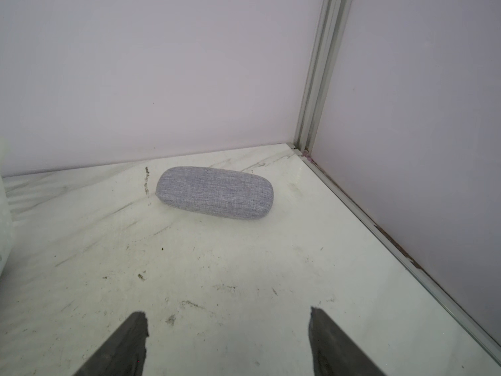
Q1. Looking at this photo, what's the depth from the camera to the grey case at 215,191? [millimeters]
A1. 291 millimeters

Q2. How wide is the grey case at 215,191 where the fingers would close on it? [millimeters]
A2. 65 millimeters

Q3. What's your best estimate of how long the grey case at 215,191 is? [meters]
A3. 0.156 meters

